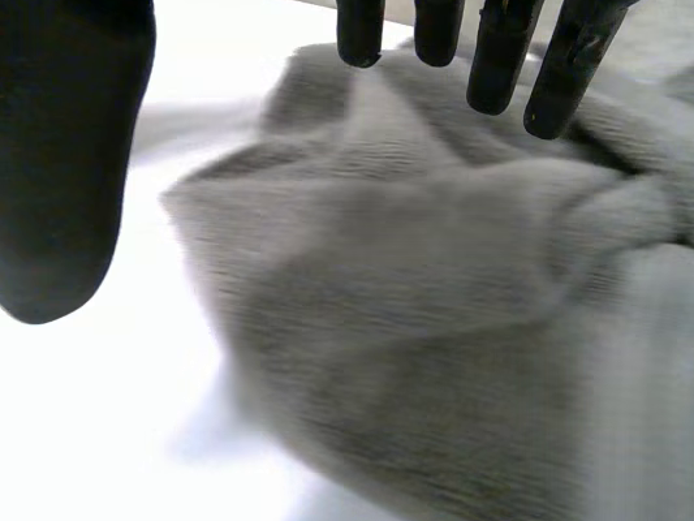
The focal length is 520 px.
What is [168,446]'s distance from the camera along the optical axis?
257 millimetres

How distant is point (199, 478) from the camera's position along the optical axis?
24.8 centimetres

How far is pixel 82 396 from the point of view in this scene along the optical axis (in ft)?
0.888

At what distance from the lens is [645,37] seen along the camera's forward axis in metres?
0.581

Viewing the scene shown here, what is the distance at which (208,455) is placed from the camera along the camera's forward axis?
255mm

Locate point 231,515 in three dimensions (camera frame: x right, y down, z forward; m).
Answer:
(-0.053, 0.117, 0.238)

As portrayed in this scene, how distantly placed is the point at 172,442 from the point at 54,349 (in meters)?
0.092

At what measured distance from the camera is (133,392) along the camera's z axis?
10.76 inches

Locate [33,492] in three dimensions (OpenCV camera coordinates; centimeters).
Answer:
(-14.7, 10.9, 24.1)

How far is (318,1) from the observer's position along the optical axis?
0.766 meters

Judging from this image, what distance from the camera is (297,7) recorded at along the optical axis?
28.72 inches

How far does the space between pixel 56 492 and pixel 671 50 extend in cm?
69.9

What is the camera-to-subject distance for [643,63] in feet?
1.947

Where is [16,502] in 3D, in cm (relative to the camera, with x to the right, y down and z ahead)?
(-15.3, 11.1, 23.7)
